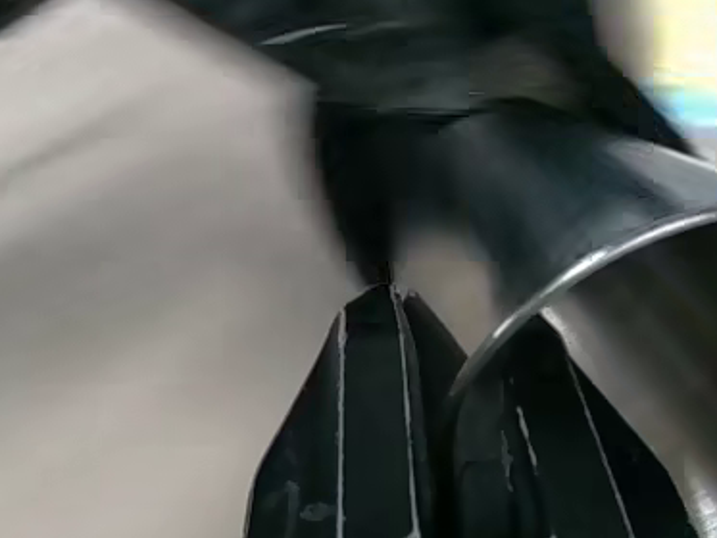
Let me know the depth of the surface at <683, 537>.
About 2.4 in
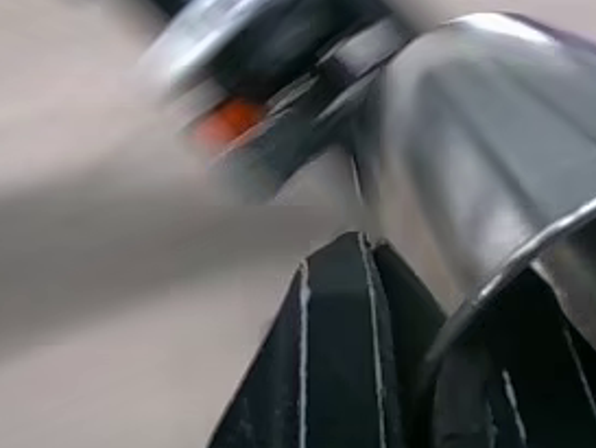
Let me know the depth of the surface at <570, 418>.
About 2.5 in
